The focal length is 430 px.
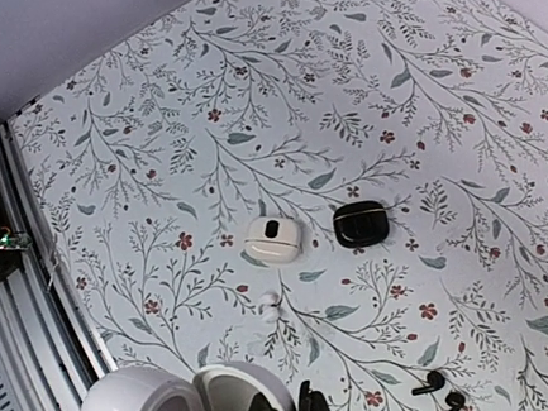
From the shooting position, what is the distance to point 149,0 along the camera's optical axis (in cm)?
65.9

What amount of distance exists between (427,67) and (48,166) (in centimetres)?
51.1

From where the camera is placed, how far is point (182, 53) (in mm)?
574

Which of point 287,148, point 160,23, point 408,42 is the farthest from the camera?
point 160,23

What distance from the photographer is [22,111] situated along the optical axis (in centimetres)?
58.0

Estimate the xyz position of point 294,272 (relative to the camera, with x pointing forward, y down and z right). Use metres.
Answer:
(0.418, 0.065, 0.020)

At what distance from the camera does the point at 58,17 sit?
57.4 cm

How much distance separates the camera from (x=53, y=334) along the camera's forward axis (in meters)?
0.419

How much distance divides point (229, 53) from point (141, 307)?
349 millimetres

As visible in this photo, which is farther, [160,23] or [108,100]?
[160,23]

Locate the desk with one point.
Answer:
[257, 103]

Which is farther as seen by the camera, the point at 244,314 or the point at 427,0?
the point at 427,0

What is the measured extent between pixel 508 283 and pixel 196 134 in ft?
1.258

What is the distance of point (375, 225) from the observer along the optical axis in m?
0.406

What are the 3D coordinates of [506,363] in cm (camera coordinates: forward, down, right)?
(34.7, 15.1, 21.7)

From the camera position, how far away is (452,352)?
1.184 ft

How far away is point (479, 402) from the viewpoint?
13.23 inches

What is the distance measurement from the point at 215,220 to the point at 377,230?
0.551ft
